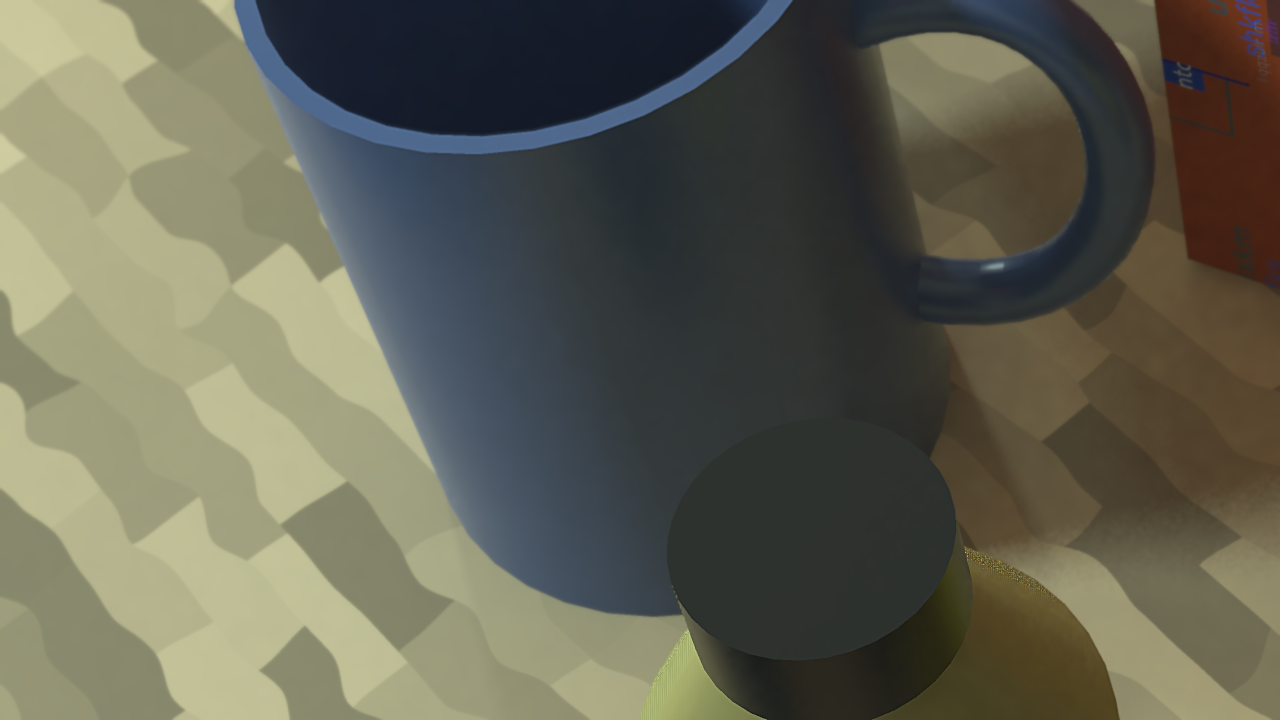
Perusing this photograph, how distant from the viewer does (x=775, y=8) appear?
420 millimetres

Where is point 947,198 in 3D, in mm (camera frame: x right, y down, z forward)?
(50, -26, 536)

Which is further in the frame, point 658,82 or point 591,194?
point 658,82

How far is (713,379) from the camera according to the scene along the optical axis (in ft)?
1.492

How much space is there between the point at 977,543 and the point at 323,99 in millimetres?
128

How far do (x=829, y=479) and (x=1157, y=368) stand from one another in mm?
177

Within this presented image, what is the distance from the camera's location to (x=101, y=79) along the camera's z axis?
0.595 m

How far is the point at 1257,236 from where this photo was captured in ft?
1.646

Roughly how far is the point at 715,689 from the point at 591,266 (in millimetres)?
98

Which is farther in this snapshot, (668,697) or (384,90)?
(384,90)

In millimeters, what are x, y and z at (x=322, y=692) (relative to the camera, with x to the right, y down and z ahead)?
(-48, 51, 502)

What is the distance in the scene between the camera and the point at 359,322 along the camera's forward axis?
546 mm

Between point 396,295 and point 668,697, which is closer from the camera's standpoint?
point 668,697

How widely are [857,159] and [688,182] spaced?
0.035 meters

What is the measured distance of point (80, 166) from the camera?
0.583m

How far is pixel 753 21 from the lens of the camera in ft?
1.375

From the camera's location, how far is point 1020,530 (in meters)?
0.493

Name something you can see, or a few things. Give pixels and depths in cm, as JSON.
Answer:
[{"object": "mug", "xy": [659, 238], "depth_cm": 43.1}]
